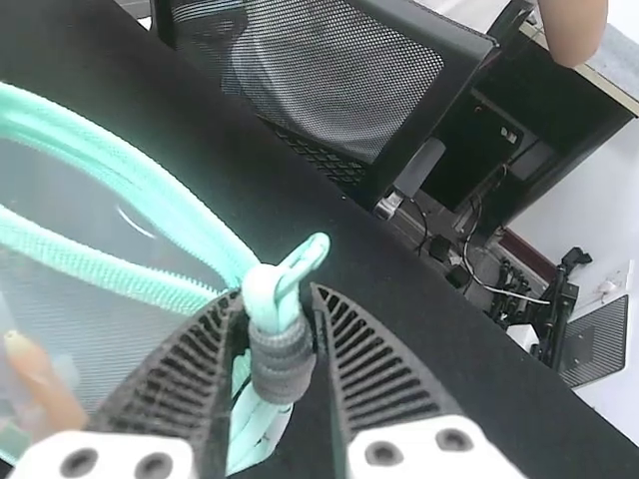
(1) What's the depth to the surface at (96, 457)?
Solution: 3 in
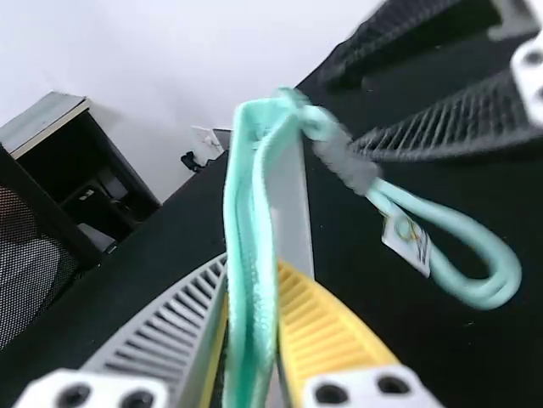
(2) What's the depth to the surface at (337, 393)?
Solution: 3 in
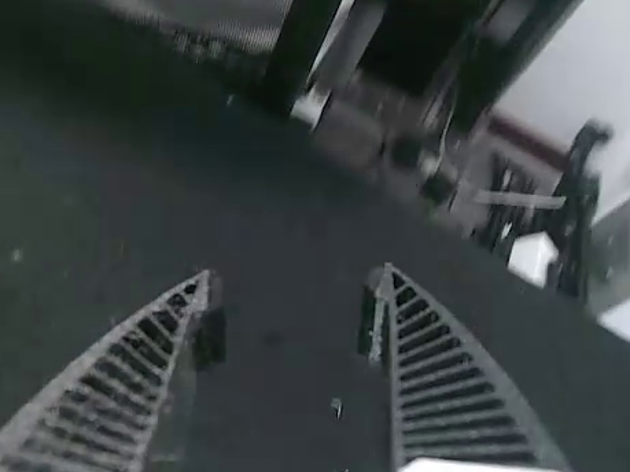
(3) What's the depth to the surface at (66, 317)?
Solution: 12 in
